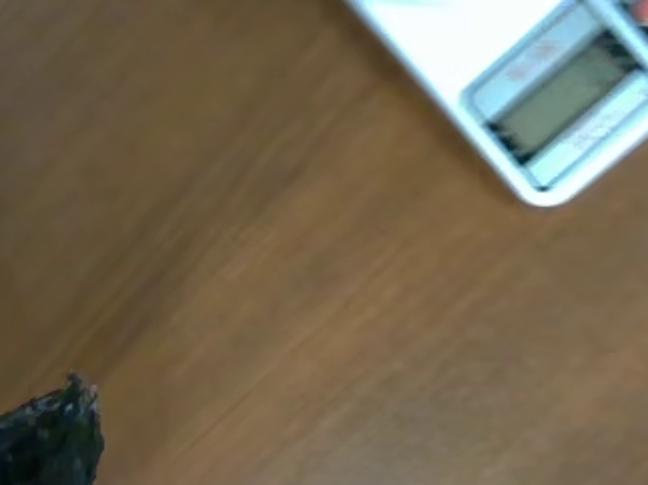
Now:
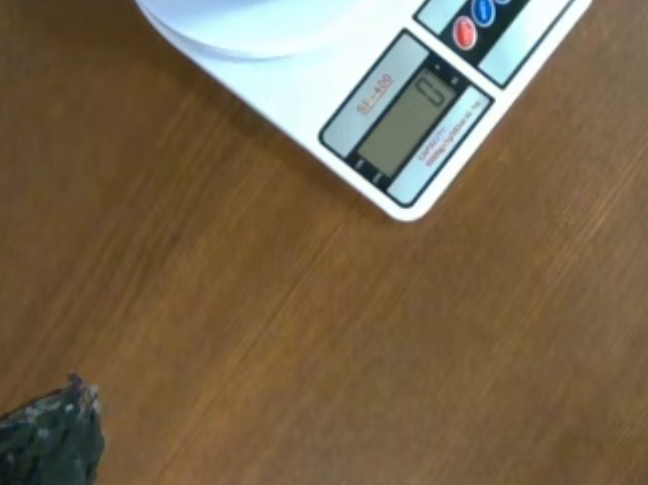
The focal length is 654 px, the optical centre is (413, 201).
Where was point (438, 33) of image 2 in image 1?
[616, 2]
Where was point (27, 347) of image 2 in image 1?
[141, 249]
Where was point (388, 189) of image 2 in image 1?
[527, 167]
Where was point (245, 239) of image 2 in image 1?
[364, 188]
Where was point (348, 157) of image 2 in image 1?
[489, 124]
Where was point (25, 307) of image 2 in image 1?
[145, 210]
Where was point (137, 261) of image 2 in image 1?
[255, 188]
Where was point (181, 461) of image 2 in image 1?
[264, 393]
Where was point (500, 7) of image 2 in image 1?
out of view
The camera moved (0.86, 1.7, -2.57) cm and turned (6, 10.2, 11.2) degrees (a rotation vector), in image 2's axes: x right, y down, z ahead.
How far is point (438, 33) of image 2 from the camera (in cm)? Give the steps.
In image 1: (616, 2)
Lens distortion: small
Without the rotation = (616, 2) rotated by (-6, -10.2, -11.2) degrees = (458, 57)
Parallax in y = 57 − 33 = 24 px
Pixels from centre = 57 − 201 = -144 px
Depth = (focal length × move down − pixels from centre × move ahead) ÷ parallax = (654 × 1.7 − (-144) × (-2.57)) ÷ 24 = (1111.8 − 370.08) ÷ 24 = 741.72 ÷ 24 = 30.9 cm
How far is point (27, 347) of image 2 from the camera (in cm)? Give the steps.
In image 1: (141, 249)
Lens distortion: small
Without the rotation = (141, 249) rotated by (-6, -10.2, -11.2) degrees = (10, 397)
Parallax in y = 397 − 347 = 50 px
Pixels from centre = 397 − 201 = 196 px
Depth = (focal length × move down − pixels from centre × move ahead) ÷ parallax = (654 × 1.7 − 196 × (-2.57)) ÷ 50 = (1111.8 − (-503.72)) ÷ 50 = 1615.52 ÷ 50 = 32.3 cm
